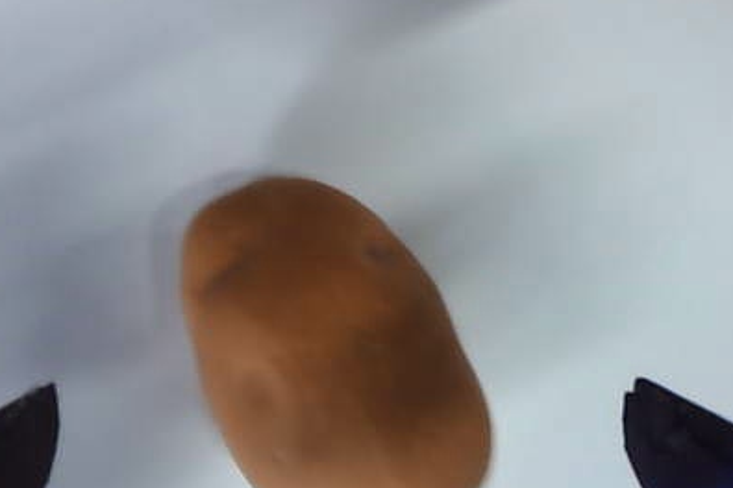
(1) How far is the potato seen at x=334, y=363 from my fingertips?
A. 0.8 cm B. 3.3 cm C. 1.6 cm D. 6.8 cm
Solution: B
